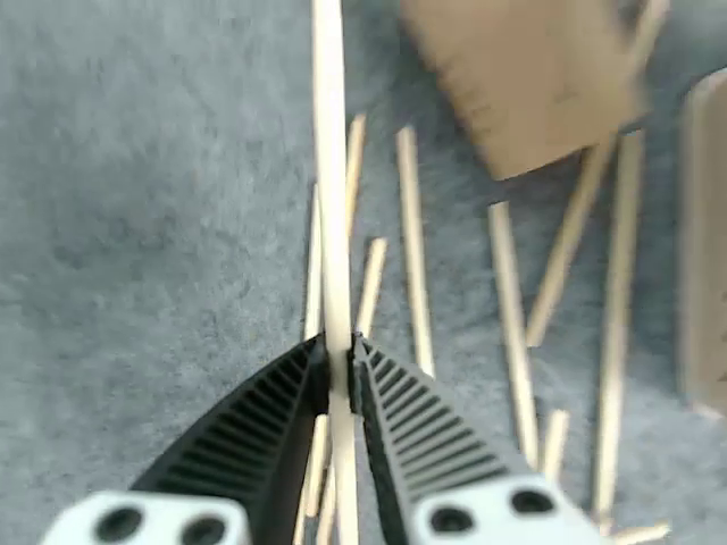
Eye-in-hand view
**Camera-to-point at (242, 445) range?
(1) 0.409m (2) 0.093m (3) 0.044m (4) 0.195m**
(2) 0.093m

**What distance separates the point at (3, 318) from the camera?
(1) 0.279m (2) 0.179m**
(1) 0.279m

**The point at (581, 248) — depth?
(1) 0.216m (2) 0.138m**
(1) 0.216m

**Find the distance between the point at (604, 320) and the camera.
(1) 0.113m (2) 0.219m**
(2) 0.219m

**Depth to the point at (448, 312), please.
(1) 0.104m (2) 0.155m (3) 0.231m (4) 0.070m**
(3) 0.231m

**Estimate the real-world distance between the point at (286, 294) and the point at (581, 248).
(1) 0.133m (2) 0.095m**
(1) 0.133m

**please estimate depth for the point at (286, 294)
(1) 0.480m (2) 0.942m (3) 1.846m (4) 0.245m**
(4) 0.245m

